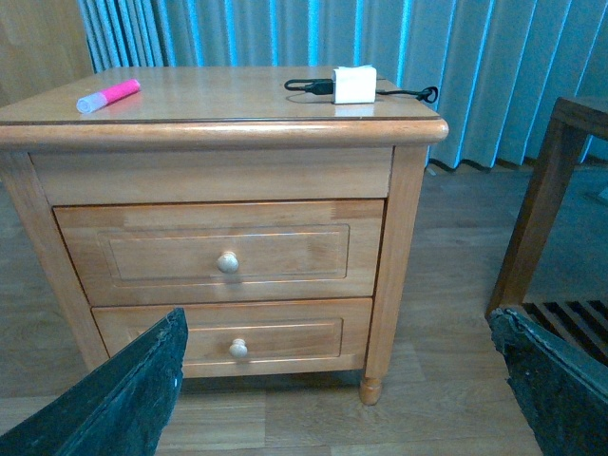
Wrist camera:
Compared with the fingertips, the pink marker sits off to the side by 23 centimetres to the left.
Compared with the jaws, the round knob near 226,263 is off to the left.
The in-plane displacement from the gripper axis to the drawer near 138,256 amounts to 21 centimetres to the left and 18 centimetres down.
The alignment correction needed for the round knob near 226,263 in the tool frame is 10 centimetres to the left and 19 centimetres down.
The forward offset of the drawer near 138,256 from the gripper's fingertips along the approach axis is 30 centimetres.
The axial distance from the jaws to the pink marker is 32 centimetres.
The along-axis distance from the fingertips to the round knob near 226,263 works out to 29 centimetres.
